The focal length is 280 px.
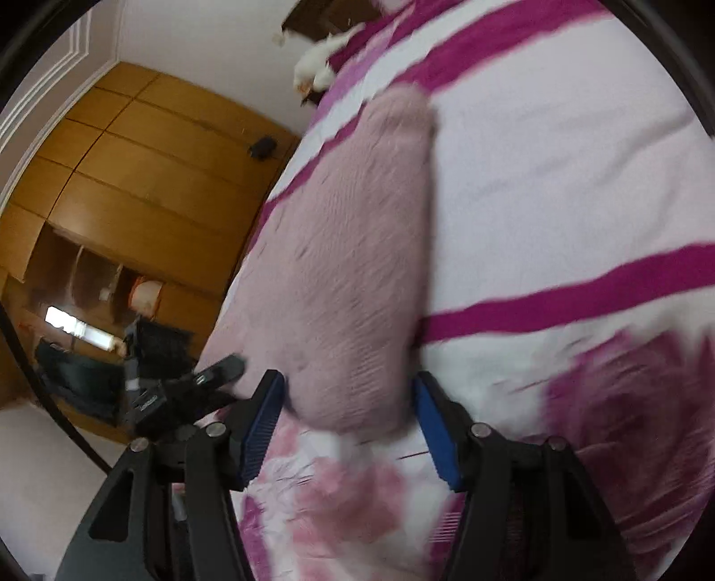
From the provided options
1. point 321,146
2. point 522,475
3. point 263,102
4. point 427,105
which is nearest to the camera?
point 522,475

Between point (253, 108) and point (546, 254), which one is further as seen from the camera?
point (253, 108)

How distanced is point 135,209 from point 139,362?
1822 millimetres

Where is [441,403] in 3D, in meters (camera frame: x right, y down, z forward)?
(0.035, 0.035, 0.089)

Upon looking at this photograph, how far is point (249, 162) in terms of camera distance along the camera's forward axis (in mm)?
1885

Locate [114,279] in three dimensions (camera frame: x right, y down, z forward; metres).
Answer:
(-1.678, -0.189, 1.463)

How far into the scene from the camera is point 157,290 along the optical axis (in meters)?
1.588

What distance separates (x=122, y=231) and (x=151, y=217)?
231 mm

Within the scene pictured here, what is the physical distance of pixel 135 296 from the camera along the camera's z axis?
4.930 feet

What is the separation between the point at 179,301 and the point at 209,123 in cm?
146.7

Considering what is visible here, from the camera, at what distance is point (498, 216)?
0.098 meters

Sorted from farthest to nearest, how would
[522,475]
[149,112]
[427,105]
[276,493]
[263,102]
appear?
[263,102], [149,112], [427,105], [276,493], [522,475]

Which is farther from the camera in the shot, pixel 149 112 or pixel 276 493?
pixel 149 112

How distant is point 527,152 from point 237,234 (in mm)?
1997

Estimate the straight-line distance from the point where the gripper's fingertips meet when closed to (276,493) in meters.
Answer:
0.086

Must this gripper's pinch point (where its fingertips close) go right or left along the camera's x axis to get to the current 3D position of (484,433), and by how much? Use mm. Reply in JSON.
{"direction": "right", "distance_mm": 42}

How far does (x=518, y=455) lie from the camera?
0.061 meters

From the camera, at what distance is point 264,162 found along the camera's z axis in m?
1.961

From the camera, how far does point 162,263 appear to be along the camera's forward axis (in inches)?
59.74

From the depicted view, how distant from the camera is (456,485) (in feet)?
0.202

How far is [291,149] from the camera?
2.100 meters

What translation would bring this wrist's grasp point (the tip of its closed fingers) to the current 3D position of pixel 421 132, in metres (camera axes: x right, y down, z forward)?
(0.049, -0.150, 0.019)

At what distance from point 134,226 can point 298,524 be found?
200.5cm

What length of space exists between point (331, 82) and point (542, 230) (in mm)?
1689

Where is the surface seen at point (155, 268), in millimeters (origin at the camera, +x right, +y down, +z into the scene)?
(-1257, -246, 1488)

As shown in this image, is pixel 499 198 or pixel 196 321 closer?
pixel 499 198

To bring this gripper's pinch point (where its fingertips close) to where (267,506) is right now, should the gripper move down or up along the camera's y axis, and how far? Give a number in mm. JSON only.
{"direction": "down", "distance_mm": 89}
